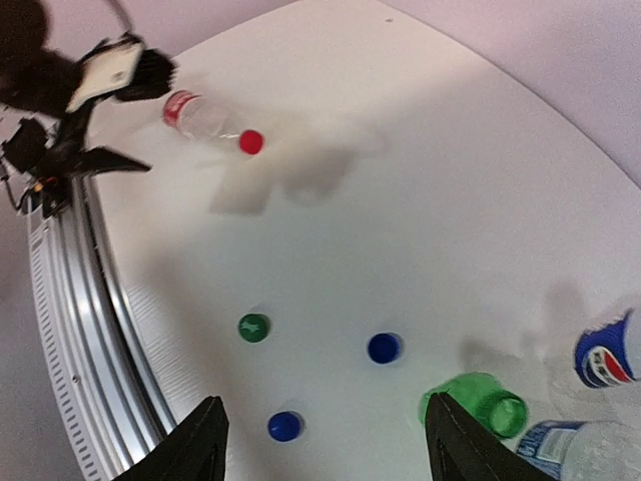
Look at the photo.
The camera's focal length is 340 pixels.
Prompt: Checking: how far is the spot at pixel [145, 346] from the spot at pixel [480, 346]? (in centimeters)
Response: Measured in 3D, the distance from the spot at pixel [145, 346] to the spot at pixel [480, 346] is 37.2 cm.

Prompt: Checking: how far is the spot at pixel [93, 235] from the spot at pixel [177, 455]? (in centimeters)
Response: Measured in 3D, the distance from the spot at pixel [93, 235] to the spot at pixel [177, 455] is 49.2 cm.

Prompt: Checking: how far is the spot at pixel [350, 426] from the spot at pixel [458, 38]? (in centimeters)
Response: Measured in 3D, the distance from the spot at pixel [350, 426] to the spot at pixel [458, 38] is 66.3 cm.

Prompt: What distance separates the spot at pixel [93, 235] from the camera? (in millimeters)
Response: Seen from the camera, the spot at pixel [93, 235] lies at a depth of 437 mm.

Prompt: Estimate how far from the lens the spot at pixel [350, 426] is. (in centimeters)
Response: The spot at pixel [350, 426] appears at a camera distance of 29.5 cm.

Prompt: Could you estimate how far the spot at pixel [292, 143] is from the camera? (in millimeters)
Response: Measured from the camera, the spot at pixel [292, 143] is 463 mm away.

